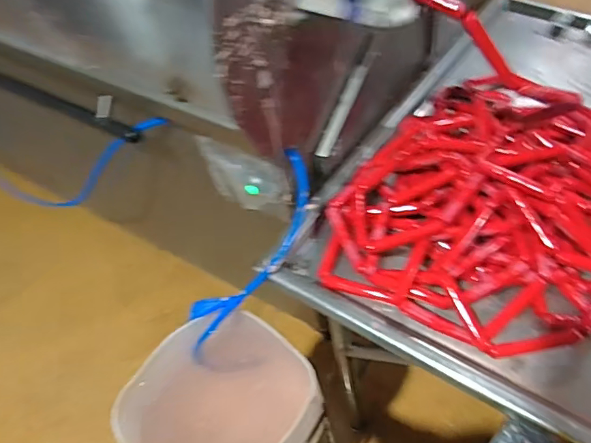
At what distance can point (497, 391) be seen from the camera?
690mm

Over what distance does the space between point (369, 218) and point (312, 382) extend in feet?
1.00

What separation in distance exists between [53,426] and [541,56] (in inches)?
76.20

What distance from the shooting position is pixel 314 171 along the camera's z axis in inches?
38.72

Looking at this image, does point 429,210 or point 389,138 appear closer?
point 429,210

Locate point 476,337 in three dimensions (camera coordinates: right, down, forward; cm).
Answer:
(28.6, 18.3, 72.1)

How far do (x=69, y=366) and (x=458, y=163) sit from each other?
159.7cm

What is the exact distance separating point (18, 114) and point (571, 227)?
56.19 inches

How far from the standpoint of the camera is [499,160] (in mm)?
880

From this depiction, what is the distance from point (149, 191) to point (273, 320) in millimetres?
537

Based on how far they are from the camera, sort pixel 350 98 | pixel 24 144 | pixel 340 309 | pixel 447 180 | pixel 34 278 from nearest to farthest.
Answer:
1. pixel 340 309
2. pixel 447 180
3. pixel 350 98
4. pixel 24 144
5. pixel 34 278

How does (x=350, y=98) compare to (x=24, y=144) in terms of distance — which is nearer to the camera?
(x=350, y=98)

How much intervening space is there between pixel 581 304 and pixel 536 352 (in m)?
0.12

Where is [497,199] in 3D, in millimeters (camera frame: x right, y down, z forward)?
(362, -40, 821)

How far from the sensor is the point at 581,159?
0.79 meters

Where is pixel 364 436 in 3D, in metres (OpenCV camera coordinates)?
(0.216, 0.665, 1.456)

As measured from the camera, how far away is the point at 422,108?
1.20 meters

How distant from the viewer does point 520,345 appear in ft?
2.32

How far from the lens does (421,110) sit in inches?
47.17

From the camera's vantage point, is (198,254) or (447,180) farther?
(198,254)

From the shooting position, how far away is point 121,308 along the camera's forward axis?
6.111 ft

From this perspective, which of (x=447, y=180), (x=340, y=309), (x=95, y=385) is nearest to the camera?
(x=340, y=309)

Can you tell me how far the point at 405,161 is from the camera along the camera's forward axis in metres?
0.93
